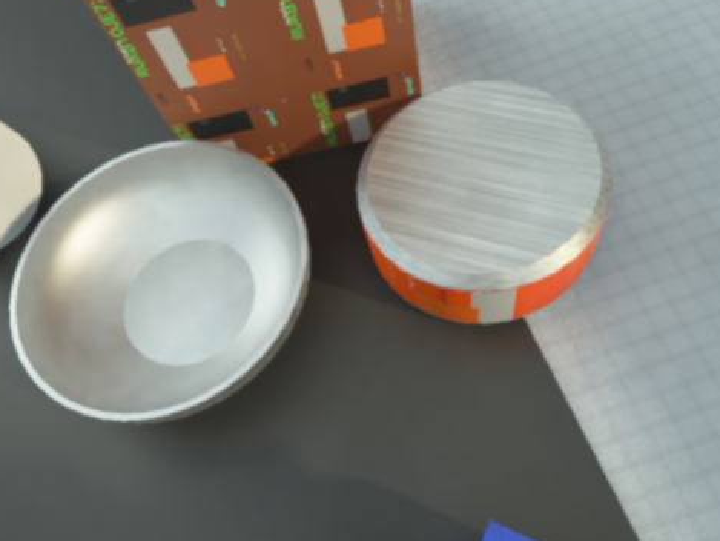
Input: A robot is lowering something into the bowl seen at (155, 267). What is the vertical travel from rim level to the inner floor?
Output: about 28 mm
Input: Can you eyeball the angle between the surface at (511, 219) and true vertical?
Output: about 90°
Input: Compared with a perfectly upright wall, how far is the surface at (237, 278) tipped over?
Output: about 90°
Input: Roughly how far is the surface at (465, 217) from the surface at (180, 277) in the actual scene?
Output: about 118 mm
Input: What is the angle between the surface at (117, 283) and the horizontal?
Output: about 24°
